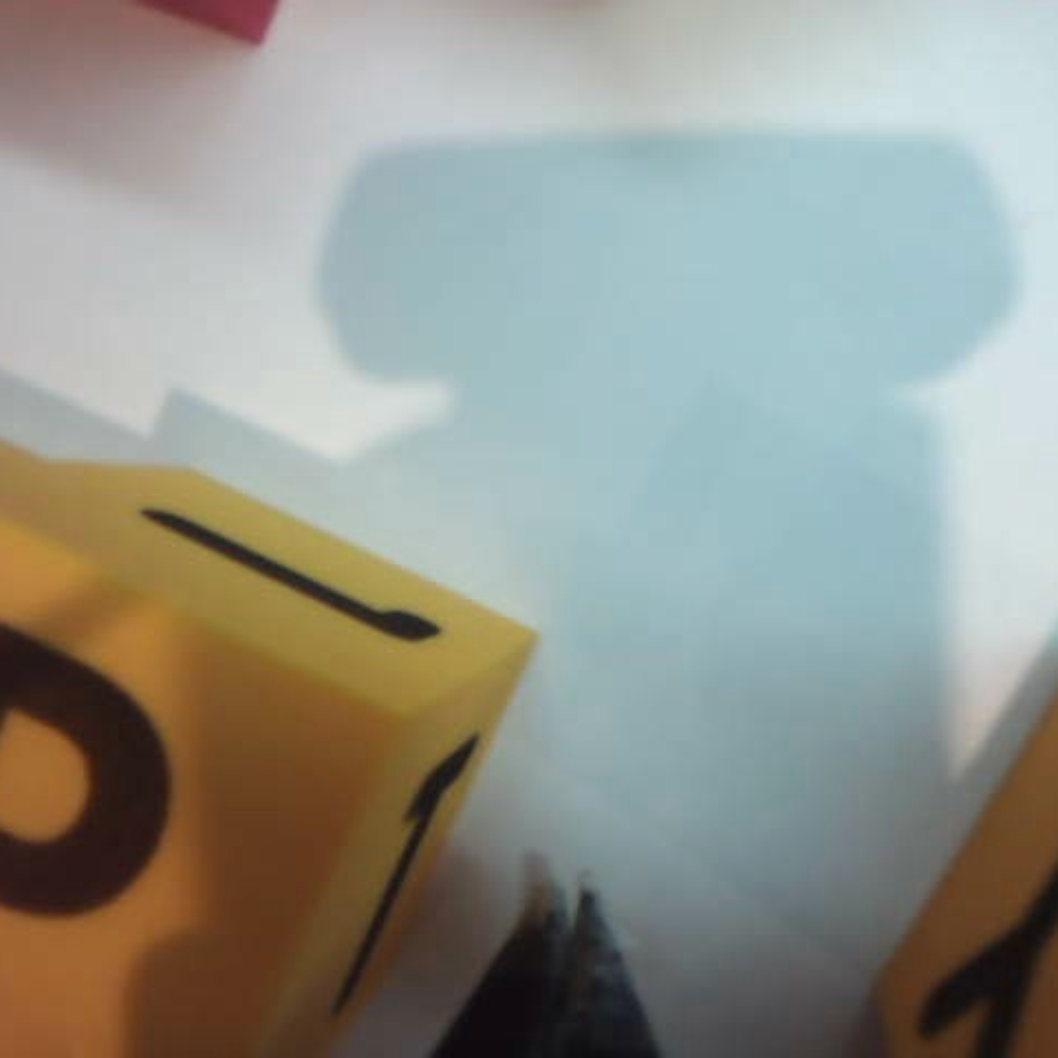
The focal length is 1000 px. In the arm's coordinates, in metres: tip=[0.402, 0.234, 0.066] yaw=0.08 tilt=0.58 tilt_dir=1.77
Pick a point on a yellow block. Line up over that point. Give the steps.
Yellow block: pixel (219, 721)
Going straight down, the gripper lands at: (610, 828)
Offset right in the picture: about -0.024 m
Offset up in the picture: about 0.021 m
Picture right, in the arm's axes = (cos(yaw), sin(yaw)) = (cos(0.08), sin(0.08)) = (0.997, 0.080)
Picture up, in the arm's axes = (-sin(yaw), cos(yaw)) = (-0.080, 0.997)
Move = offset right * picture right + offset up * picture up = -0.024 * (0.997, 0.080) + 0.021 * (-0.080, 0.997) = (-0.026, 0.019) m
Target = tip + move = (0.402, 0.234) + (-0.026, 0.019) = (0.376, 0.253) m
Length of the move = sqrt((-0.026)^2 + 0.019^2) = 0.032 m
Lined up before moving (within 0.02 m)? 0.032 >= 0.02, so no
